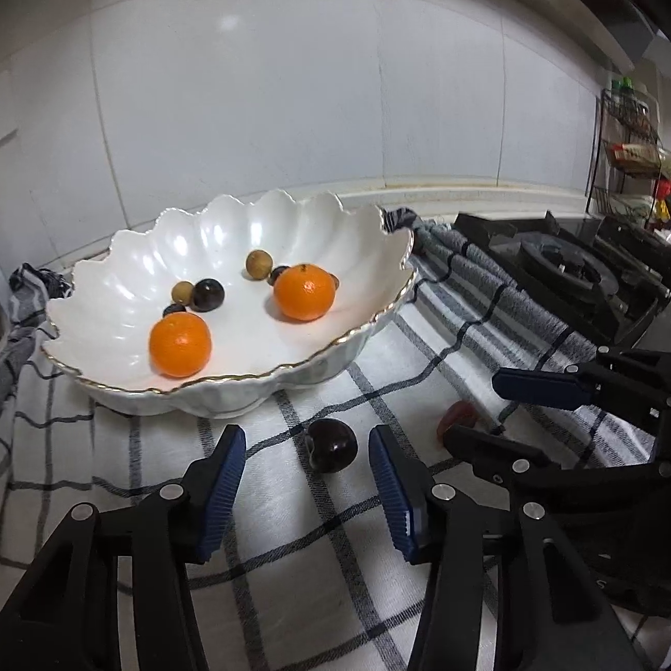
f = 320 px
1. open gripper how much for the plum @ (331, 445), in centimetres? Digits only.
2.6
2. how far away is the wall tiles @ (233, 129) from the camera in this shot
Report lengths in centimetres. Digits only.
28.8
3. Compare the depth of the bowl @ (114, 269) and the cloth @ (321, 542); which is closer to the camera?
cloth
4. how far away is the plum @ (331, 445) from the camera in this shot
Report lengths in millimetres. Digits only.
151
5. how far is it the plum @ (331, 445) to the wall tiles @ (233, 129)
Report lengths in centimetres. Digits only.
33.9
